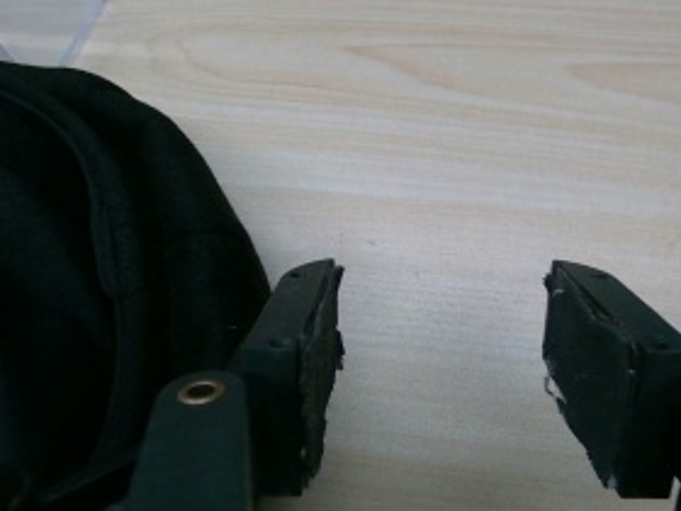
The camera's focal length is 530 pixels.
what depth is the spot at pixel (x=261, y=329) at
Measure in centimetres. Around 7.8 centimetres.
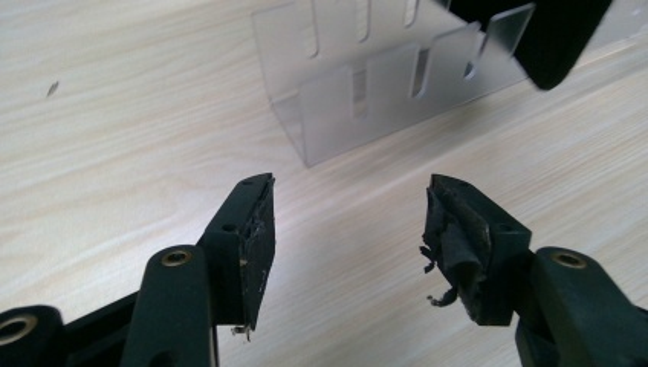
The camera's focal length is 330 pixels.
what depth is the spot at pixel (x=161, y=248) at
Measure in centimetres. Around 18.8 centimetres.
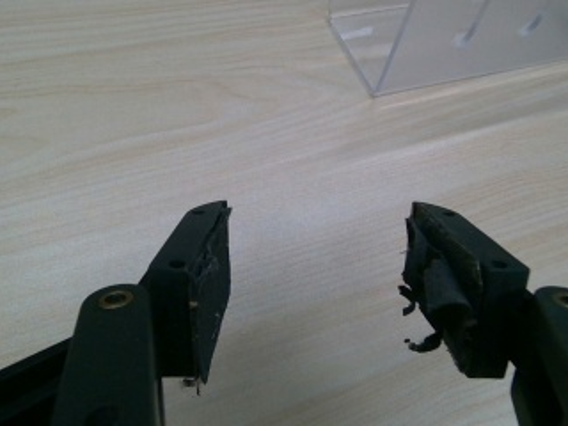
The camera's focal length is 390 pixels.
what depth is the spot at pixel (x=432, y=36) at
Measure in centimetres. Around 17.3 centimetres.
